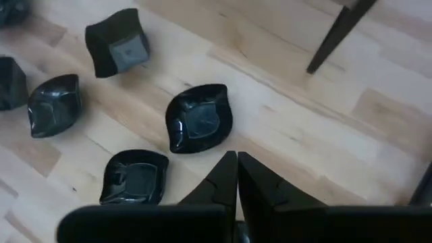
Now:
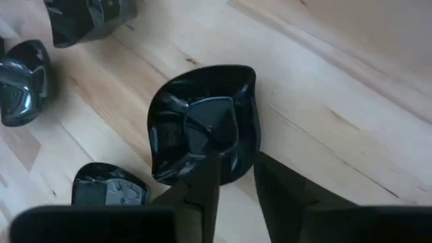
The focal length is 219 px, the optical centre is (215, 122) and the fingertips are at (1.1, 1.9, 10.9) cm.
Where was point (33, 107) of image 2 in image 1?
[70, 120]
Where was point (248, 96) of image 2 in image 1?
[226, 97]
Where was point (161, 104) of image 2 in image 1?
[176, 107]
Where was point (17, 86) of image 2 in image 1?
[54, 107]
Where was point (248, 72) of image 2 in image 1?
[224, 87]
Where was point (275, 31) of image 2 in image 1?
[233, 68]
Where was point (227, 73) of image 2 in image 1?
[212, 88]
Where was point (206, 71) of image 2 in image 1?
[200, 88]
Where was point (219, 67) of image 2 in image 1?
[208, 85]
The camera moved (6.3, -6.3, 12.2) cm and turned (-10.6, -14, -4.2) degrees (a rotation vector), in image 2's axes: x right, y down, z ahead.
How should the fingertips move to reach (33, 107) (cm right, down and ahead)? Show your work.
Match in image 1: (70, 120)
Lens distortion: small
With the camera's turn undone = (70, 120) rotated by (10.6, 14, 4.2) degrees = (137, 74)
Shift in x = 137 - 33 = 104 px
Pixels from centre = 137 - 215 = -78 px
Depth = (focal length * move right - pixels from centre * move ahead) / shift = (219 * 6.3 - (-78) * 12.2) / 104 = (1379.7 - (-951.6)) / 104 = 2331.3 / 104 = 22.4 cm
Right of the camera ~ -18.9 cm
Down from the camera ~ -1.5 cm
From the fingertips = (right, down, depth) - fingertips = (-18.9, -1.5, 22.4) - (1.1, 1.9, 10.9) = (-20.0, -3.4, 11.5) cm
Is that point where the fingertips would close? no
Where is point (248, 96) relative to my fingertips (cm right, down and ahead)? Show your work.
Match in image 1: (226, 97)
Lens distortion: small
With the camera's turn undone = (226, 97) rotated by (10.6, 14, 4.2) degrees = (287, 55)
Shift in y = 55 - 96 = -41 px
Pixels from centre = 55 - 122 = -67 px
Depth = (focal length * move down - pixels from centre * move ahead) / shift = (219 * (-6.3) - (-67) * 12.2) / (-41) = (-1379.7 - (-817.4)) / (-41) = -562.3 / (-41) = 13.7 cm
Right of the camera = (x - centre x) * depth / focal length = (248 - 215) * 13.7 / 219 = 2.1 cm
Down from the camera = (y - centre y) * depth / focal length = (96 - 122) * 13.7 / 219 = -1.6 cm
From the fingertips = (right, down, depth) - fingertips = (2.1, -1.6, 13.7) - (1.1, 1.9, 10.9) = (1.0, -3.5, 2.8) cm
Is that point where the fingertips would close? no
